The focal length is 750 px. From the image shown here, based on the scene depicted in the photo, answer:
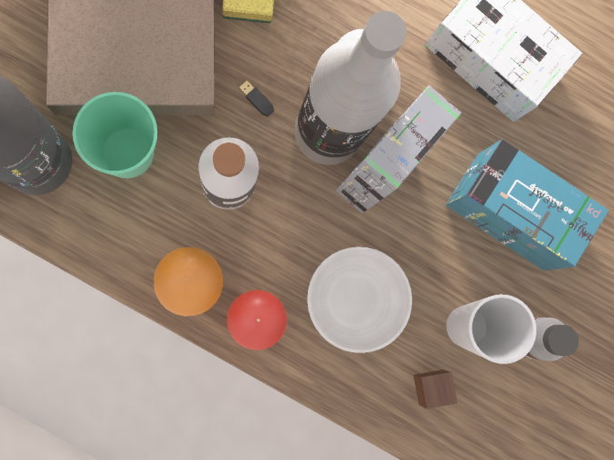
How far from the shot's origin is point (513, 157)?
77.5 centimetres

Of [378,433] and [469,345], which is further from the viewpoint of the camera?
[378,433]

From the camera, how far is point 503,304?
756 mm

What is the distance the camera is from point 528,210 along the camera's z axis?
0.770 metres

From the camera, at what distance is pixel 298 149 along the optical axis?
0.829 m

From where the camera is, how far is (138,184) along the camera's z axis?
2.642ft

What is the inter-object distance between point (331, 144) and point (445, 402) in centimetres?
29.4

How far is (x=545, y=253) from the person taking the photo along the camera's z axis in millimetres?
785

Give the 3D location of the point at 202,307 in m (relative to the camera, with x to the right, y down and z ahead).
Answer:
(-0.106, 0.078, 0.748)

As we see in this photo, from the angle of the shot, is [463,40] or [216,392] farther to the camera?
[216,392]

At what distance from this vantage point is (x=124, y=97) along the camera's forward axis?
725 millimetres

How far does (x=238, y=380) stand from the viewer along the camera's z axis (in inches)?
62.12

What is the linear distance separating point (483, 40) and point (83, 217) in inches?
18.33

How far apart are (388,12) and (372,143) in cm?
30.6

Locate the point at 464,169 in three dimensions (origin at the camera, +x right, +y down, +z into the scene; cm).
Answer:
(17.6, -6.8, 84.7)

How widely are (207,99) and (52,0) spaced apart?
19.6 cm
